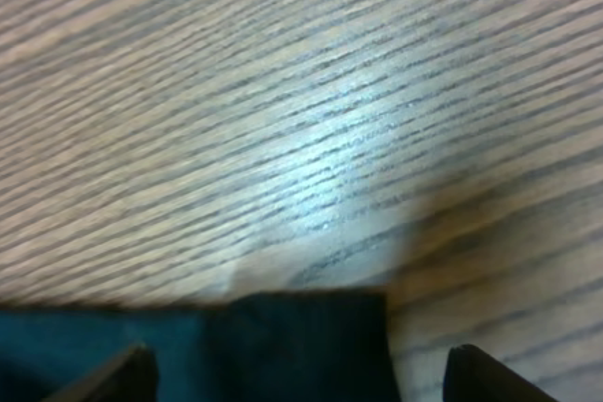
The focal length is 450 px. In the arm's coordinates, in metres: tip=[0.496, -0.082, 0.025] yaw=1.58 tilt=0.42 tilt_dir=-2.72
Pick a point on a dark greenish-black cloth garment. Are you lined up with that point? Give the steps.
Dark greenish-black cloth garment: at (278, 378)
Where the gripper would land: (319, 322)
Offset right in the image ≈ -0.012 m
Offset up in the image ≈ -0.017 m
Image right, in the arm's axes = (cos(yaw), sin(yaw)) = (cos(1.58), sin(1.58)) = (-0.009, 1.000)
Image up, in the arm's axes = (-sin(yaw), cos(yaw)) = (-1.000, -0.009)
Move = offset right × image right + offset up × image up = -0.012 × (-0.009, 1.000) + (-0.017) × (-1.000, -0.009) = (0.017, -0.012) m
New position = tip + move = (0.496, -0.082) + (0.017, -0.012) = (0.513, -0.094) m
Length of the move = √(0.017² + (-0.012)²) = 0.021 m
Lined up (within 0.02 m)? 0.021 ≥ 0.02, so no
